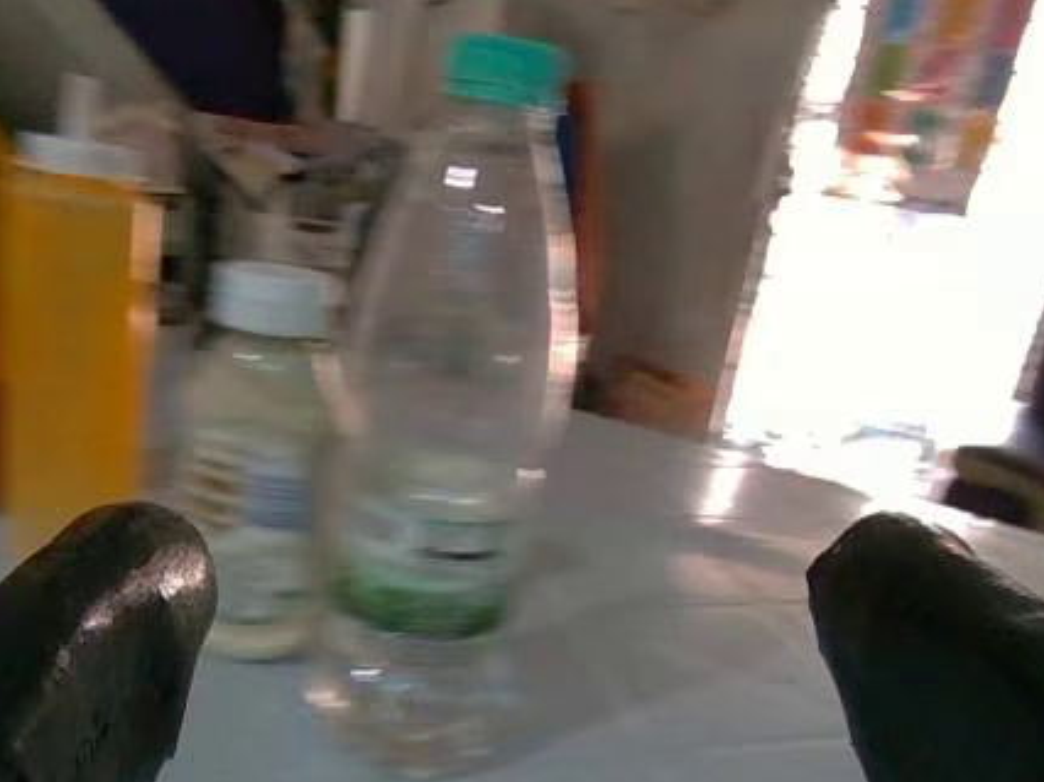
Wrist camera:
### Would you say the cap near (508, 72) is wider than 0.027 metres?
No.

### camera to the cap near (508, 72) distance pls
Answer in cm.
25 centimetres.

